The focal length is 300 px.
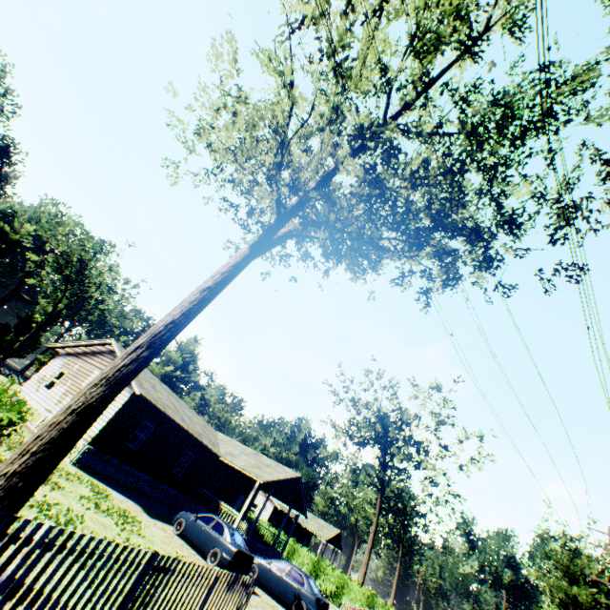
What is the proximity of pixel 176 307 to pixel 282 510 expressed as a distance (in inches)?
1717

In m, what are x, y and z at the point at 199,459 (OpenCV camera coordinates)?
(-8.24, 12.12, 23.86)

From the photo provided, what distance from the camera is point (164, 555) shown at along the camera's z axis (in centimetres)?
604

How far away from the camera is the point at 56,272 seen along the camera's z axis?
4819cm

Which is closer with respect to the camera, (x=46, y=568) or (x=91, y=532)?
(x=46, y=568)

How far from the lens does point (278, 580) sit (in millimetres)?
15523

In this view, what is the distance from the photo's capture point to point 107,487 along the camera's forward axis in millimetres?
16125

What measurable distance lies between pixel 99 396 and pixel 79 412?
1.36 feet

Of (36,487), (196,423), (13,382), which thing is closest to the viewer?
(13,382)

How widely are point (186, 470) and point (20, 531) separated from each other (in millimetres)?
21759

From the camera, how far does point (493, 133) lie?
38.3 ft

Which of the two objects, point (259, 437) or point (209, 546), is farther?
point (259, 437)

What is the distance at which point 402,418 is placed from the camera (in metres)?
32.4

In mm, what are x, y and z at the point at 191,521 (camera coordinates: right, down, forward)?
(-5852, 11142, 15672)

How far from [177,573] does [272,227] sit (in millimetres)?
8907

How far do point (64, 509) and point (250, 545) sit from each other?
1740cm

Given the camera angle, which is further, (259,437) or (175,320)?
(259,437)

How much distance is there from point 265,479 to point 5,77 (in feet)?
235

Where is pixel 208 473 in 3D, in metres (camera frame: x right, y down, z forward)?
(-7.89, 13.73, 24.89)

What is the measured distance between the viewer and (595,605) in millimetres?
31391

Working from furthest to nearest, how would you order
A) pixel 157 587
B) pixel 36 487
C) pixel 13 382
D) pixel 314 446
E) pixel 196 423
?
pixel 314 446 → pixel 196 423 → pixel 157 587 → pixel 36 487 → pixel 13 382

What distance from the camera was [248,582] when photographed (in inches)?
347

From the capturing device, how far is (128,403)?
1823cm
